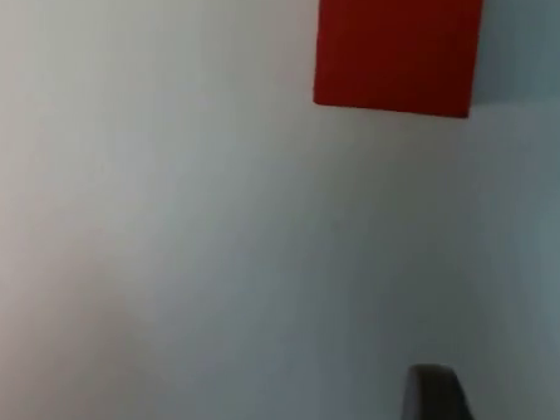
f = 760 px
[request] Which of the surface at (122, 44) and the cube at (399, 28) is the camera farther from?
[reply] The surface at (122, 44).
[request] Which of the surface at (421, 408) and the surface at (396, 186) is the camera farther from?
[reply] The surface at (396, 186).
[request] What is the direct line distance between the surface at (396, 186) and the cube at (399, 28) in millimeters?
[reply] Approx. 77 mm.
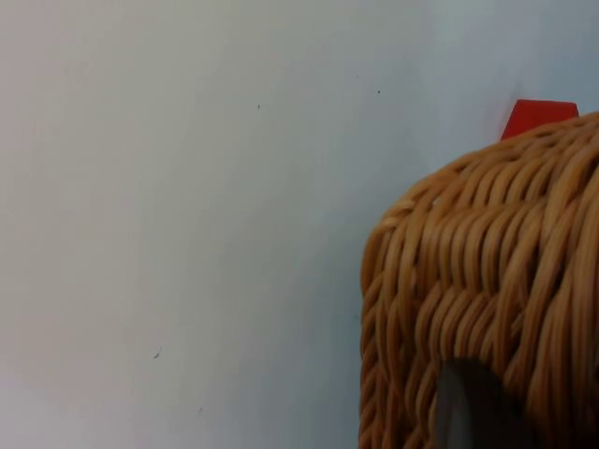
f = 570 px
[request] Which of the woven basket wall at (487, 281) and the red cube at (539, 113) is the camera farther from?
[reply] The red cube.
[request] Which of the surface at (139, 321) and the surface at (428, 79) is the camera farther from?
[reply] The surface at (428, 79).
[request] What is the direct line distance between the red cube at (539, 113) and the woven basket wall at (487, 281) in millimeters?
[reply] Approx. 418 mm.
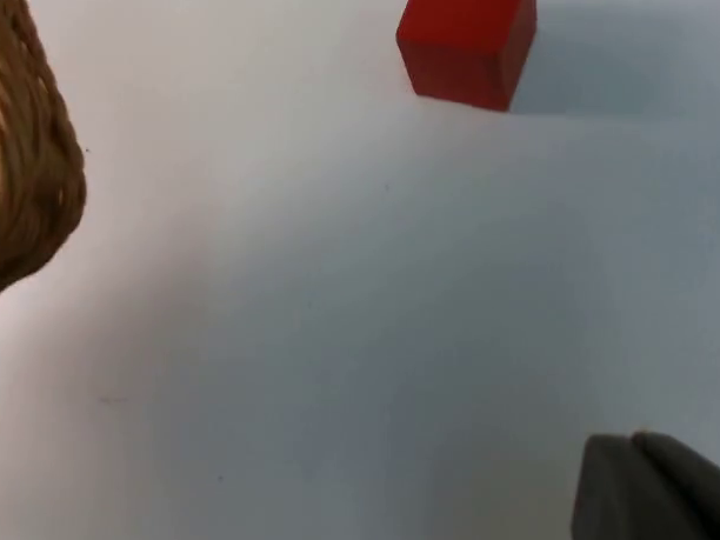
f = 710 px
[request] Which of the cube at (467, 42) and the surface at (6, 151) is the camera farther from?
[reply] The cube at (467, 42).
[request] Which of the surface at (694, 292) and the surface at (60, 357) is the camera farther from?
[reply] The surface at (60, 357).
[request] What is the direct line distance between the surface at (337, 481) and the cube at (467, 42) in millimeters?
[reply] Approx. 203 mm.
